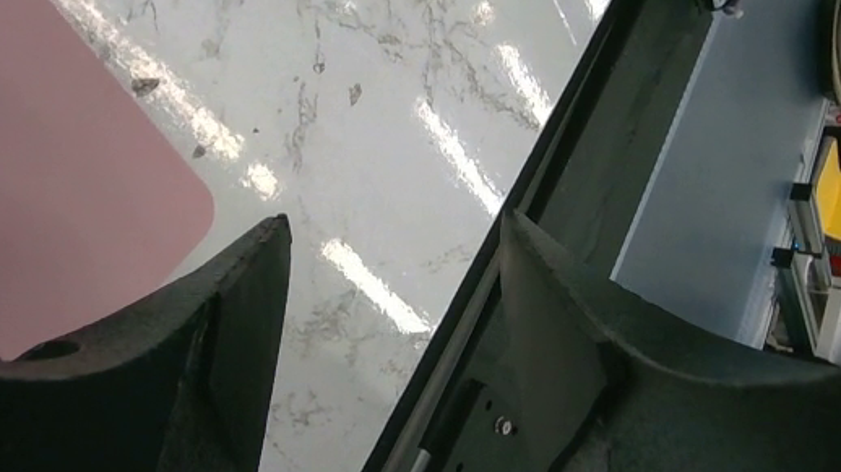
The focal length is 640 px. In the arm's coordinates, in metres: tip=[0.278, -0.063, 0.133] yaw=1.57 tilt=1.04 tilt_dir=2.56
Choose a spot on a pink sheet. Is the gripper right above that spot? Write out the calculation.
Pink sheet: pixel (34, 206)
Where the gripper would land: (180, 187)
Offset right in the picture ≈ -0.048 m
Offset up in the picture ≈ -0.002 m
Picture right, in the arm's axes = (cos(yaw), sin(yaw)) = (cos(1.57), sin(1.57)) = (0.001, 1.000)
Picture up, in the arm's axes = (-sin(yaw), cos(yaw)) = (-1.000, 0.001)
Move = offset right · picture right + offset up · picture up = -0.048 · (0.001, 1.000) + (-0.002) · (-1.000, 0.001) = (0.002, -0.048) m
Goal = tip + move = (0.278, -0.063) + (0.002, -0.048) = (0.280, -0.111) m
Length of the move = √(0.002² + (-0.048)²) = 0.048 m
Lined up (within 0.02 m)? 0.048 ≥ 0.02, so no
